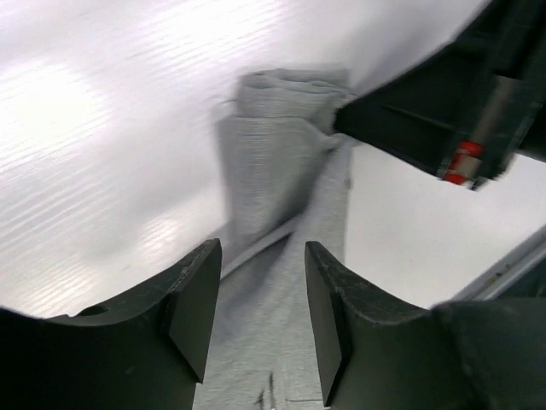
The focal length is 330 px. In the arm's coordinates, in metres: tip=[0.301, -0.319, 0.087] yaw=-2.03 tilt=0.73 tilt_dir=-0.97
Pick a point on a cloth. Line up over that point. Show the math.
Cloth: pixel (287, 162)
Where the gripper would land: (220, 207)
Offset right in the picture: about 0.043 m
Offset up in the picture: about 0.027 m
Picture right, in the arm's axes = (cos(yaw), sin(yaw)) = (cos(-2.03), sin(-2.03)) = (-0.443, -0.896)
Picture up, in the arm's axes = (-sin(yaw), cos(yaw)) = (0.896, -0.443)
Move = offset right * picture right + offset up * picture up = 0.043 * (-0.443, -0.896) + 0.027 * (0.896, -0.443) = (0.005, -0.050) m
Target = tip + move = (0.301, -0.319) + (0.005, -0.050) = (0.306, -0.369) m
Length of the move = sqrt(0.005^2 + (-0.050)^2) = 0.050 m
Lined up already (within 0.02 m)? 0.050 >= 0.02, so no
